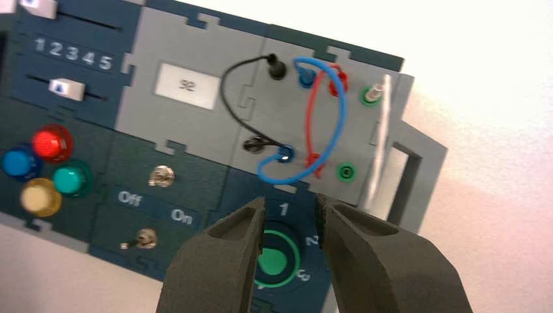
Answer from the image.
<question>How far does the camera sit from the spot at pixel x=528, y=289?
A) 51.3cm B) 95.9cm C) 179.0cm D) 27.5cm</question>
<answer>D) 27.5cm</answer>
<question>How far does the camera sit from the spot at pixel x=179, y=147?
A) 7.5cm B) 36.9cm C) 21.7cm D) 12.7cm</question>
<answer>C) 21.7cm</answer>
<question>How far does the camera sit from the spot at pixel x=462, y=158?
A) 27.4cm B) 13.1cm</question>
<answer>A) 27.4cm</answer>
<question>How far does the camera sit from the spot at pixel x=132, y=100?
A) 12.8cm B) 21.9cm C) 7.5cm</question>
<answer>B) 21.9cm</answer>
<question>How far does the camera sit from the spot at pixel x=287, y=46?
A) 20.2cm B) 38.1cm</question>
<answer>A) 20.2cm</answer>
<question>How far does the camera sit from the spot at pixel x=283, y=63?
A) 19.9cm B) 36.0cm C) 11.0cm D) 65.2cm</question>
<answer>A) 19.9cm</answer>
